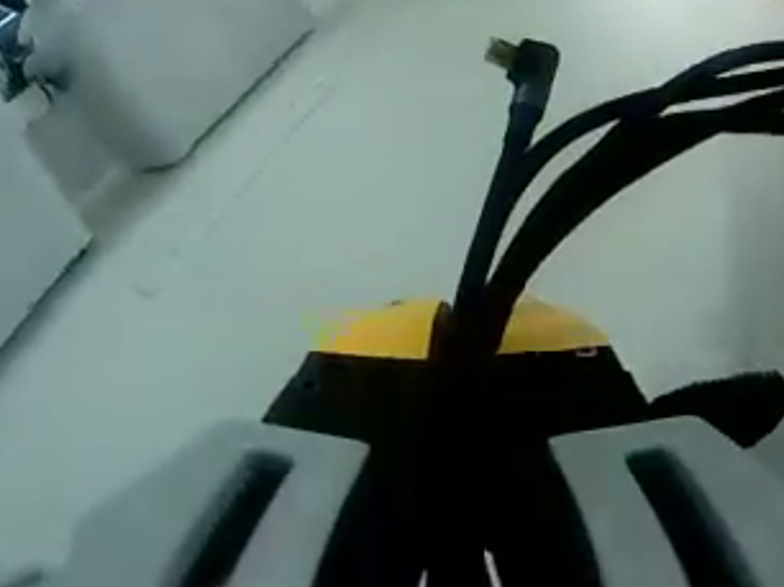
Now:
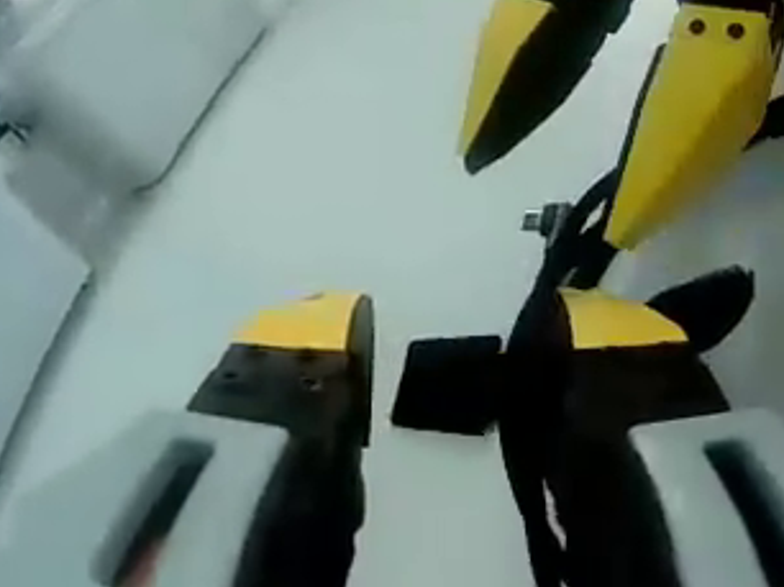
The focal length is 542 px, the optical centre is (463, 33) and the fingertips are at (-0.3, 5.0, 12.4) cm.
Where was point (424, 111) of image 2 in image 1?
[463, 141]
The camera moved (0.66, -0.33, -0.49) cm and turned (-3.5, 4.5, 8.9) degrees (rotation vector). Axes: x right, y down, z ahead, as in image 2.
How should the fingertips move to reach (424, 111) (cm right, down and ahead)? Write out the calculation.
Match in image 1: (463, 141)
Lens distortion: too large to triangulate
Depth: about 31.6 cm
Right of the camera = (x - centre x) * depth / focal length = (424 - 463) * 31.6 / 542 = -2.3 cm
Down from the camera = (y - centre y) * depth / focal length = (111 - 33) * 31.6 / 542 = 4.5 cm
Offset = (right, down, depth) - fingertips = (-2.3, 4.5, 31.6) - (-0.3, 5.0, 12.4) = (-2.0, -0.5, 19.2) cm
Between the fingers? no
